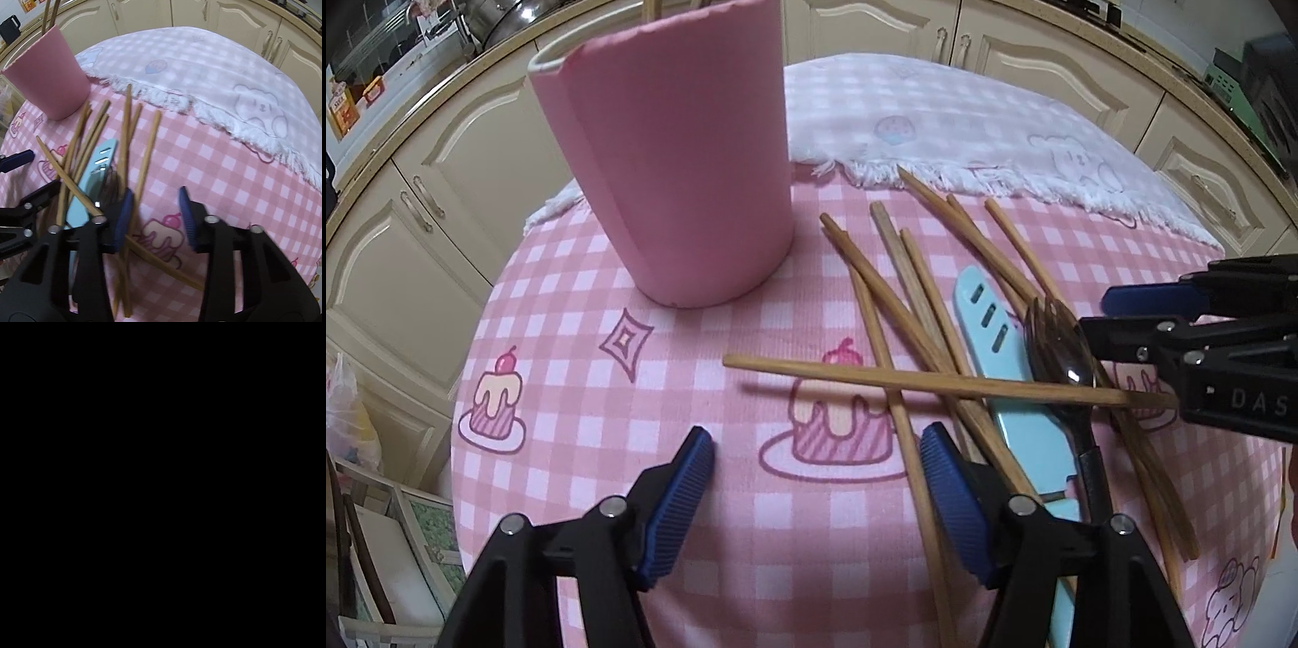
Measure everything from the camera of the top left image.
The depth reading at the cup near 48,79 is 4 inches.
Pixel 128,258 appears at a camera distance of 4 inches.
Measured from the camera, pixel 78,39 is 25 inches away.
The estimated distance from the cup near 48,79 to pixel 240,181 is 9 inches.
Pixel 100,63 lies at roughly 8 inches from the camera.
